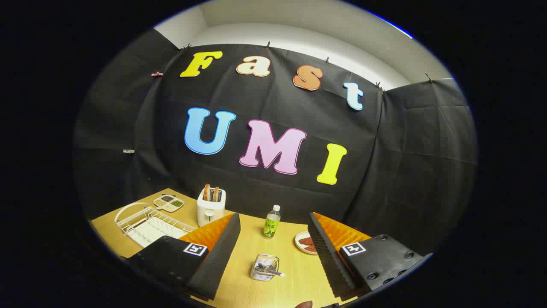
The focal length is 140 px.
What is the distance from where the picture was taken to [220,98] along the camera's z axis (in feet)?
2.507

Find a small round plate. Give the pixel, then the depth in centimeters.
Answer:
(300, 246), 51.1 centimeters

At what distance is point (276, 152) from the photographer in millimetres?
826

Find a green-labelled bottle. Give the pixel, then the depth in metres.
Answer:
(271,221), 0.536 metres

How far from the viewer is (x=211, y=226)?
0.338 feet

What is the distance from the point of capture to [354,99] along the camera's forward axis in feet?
2.851

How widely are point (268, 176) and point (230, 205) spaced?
33.2 centimetres

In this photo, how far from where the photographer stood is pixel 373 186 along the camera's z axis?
33.49 inches

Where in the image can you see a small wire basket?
(264,267)

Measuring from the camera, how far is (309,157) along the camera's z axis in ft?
2.802

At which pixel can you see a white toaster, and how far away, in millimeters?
(210,207), 489 millimeters

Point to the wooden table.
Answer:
(239, 286)

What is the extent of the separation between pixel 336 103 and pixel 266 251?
3.550ft

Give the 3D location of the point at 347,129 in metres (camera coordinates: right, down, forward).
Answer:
(0.495, -0.243, 0.877)

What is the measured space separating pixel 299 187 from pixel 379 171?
63.7cm

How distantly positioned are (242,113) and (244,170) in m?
0.397

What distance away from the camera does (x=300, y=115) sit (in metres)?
0.831

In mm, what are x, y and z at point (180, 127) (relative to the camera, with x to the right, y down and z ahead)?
(-636, -244, 741)

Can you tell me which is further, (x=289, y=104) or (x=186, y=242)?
(x=289, y=104)

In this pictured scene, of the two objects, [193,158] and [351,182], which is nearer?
[193,158]

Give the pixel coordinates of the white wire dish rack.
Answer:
(145, 222)

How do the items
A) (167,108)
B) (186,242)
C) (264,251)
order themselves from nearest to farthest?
1. (186,242)
2. (264,251)
3. (167,108)

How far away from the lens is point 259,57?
0.772 metres
